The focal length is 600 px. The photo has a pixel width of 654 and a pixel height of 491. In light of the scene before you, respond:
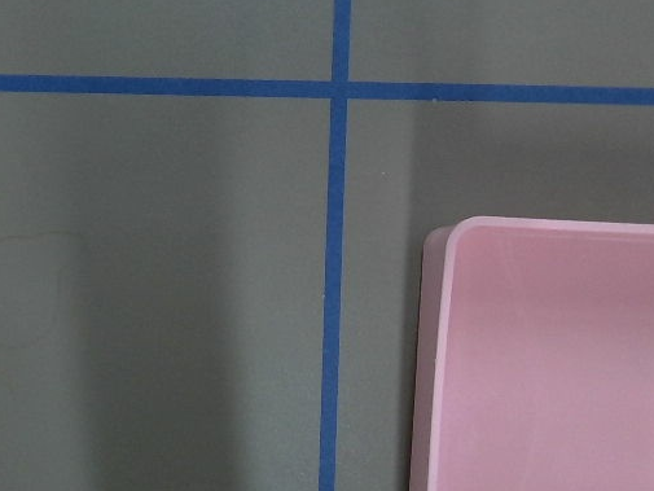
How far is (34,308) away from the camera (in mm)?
364

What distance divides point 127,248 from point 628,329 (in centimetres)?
30.8

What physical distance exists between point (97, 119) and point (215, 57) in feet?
0.265

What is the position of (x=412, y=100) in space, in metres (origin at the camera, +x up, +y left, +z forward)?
(0.087, -0.051, 0.360)

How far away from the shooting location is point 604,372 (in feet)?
1.218

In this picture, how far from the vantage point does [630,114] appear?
363 millimetres

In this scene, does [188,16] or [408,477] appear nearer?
[188,16]

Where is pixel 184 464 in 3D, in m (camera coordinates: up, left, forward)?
(-0.138, 0.089, 0.373)

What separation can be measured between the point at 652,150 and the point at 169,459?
13.74 inches

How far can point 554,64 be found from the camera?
360 millimetres

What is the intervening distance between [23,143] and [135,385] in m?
0.164

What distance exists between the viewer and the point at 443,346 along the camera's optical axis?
26.8cm

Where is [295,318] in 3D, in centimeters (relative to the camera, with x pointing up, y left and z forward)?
(-4.5, 1.9, 36.8)

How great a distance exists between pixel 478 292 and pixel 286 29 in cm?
19.5

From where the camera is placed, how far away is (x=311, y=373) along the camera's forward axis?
37.1cm

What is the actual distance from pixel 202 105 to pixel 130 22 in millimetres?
65

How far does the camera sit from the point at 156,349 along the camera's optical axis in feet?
1.207

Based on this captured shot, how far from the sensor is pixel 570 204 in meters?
0.366

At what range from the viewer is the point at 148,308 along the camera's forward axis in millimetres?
366
